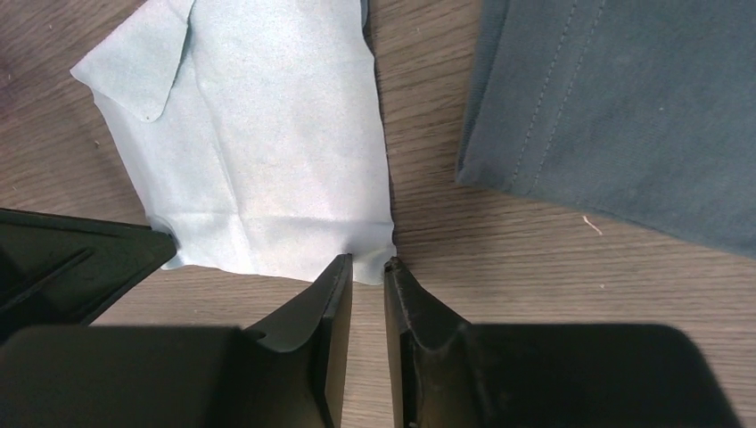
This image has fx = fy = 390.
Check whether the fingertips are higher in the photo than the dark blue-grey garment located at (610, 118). No.
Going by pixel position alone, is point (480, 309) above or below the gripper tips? Below.
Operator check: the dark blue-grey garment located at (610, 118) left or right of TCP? Right.
